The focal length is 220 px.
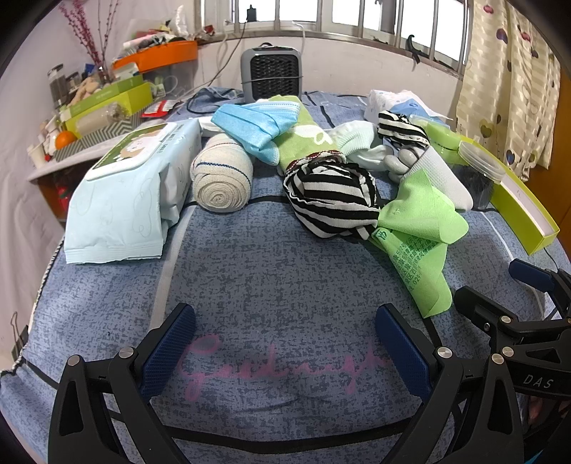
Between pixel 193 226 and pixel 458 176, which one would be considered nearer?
pixel 193 226

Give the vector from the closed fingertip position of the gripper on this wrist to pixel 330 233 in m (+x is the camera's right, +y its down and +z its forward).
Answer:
(0.028, -0.041, 0.002)

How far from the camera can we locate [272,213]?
0.162 metres

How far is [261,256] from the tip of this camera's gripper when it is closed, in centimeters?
3.0

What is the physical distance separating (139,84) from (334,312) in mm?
715

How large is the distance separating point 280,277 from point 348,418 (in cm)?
8.6

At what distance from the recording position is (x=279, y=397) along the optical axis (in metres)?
0.081

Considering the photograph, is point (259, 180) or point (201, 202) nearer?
point (201, 202)

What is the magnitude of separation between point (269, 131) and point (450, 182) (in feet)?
0.498

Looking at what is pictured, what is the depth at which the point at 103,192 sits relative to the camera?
0.108 metres

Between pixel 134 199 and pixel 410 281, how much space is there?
0.562 feet

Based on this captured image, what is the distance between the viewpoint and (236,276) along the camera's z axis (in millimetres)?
126

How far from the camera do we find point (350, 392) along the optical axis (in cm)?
8.1

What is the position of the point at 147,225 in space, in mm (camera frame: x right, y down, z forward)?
(-81, -10, 112)

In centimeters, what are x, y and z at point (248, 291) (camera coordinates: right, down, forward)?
(-2.0, 2.7, 12.0)

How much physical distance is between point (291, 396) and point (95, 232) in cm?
15.0

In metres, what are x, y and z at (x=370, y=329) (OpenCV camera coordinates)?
(0.045, 0.046, 0.104)

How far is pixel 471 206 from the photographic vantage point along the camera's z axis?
0.467ft

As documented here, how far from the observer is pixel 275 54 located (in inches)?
11.45

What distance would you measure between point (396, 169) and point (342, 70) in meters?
0.656

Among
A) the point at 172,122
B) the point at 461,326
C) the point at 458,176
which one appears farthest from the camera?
the point at 458,176

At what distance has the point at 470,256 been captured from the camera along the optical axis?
137mm

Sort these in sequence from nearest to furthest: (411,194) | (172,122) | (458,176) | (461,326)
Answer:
(461,326), (411,194), (172,122), (458,176)

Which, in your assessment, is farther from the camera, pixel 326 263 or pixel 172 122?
pixel 172 122

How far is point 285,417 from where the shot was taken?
0.074 meters

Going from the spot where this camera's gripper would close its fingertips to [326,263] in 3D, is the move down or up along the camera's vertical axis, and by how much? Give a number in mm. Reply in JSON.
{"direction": "up", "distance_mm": 22}

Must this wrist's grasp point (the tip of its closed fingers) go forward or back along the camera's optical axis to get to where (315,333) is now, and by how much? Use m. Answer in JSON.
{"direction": "back", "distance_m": 0.027}
